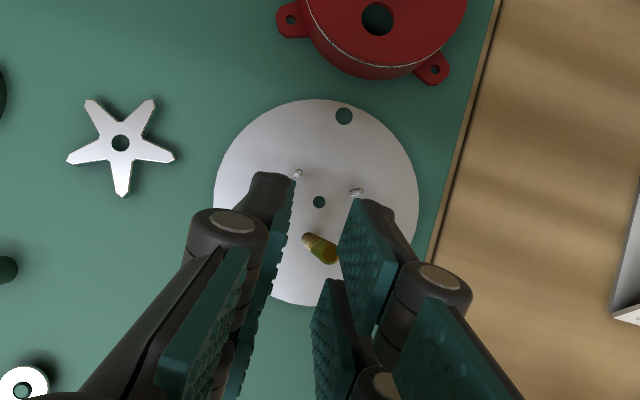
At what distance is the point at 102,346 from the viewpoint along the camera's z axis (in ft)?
0.718

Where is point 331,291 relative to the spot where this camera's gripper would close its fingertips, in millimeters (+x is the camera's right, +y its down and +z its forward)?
(9, 5, 11)

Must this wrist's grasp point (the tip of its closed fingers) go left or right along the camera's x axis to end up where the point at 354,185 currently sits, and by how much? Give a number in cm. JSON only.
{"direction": "right", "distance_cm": 2.4}

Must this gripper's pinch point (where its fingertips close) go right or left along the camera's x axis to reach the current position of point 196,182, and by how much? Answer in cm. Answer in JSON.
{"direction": "left", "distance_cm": 6.1}

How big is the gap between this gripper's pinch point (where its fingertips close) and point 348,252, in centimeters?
1.6

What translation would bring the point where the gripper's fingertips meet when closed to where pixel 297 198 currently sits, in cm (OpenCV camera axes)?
(-0.7, -2.5, 10.3)

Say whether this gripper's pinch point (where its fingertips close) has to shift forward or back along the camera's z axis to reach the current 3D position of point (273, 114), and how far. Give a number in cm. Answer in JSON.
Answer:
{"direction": "forward", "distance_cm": 10.2}

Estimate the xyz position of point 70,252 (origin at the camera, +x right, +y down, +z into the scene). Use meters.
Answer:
(-0.127, 0.027, 0.218)

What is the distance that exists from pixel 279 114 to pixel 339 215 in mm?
63

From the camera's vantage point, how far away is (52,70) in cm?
21.9

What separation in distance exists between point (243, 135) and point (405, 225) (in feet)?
0.331

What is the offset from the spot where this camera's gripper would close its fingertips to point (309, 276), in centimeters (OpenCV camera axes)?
(-0.1, 1.7, 10.3)

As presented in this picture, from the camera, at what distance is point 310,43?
23.7 centimetres

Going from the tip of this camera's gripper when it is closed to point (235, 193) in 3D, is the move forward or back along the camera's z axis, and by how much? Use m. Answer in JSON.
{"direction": "forward", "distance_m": 0.099}

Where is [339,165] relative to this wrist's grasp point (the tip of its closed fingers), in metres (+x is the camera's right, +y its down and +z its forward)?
(0.016, -0.043, 0.106)

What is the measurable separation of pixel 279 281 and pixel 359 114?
0.100m

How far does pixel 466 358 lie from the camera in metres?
0.067

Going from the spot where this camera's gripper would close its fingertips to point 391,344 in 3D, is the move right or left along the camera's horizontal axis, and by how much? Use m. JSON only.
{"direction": "right", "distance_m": 0.020}

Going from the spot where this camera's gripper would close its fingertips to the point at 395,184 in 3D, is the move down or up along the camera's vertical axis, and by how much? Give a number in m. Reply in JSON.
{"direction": "up", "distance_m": 0.033}

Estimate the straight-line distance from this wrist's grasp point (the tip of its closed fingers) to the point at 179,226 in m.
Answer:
0.121
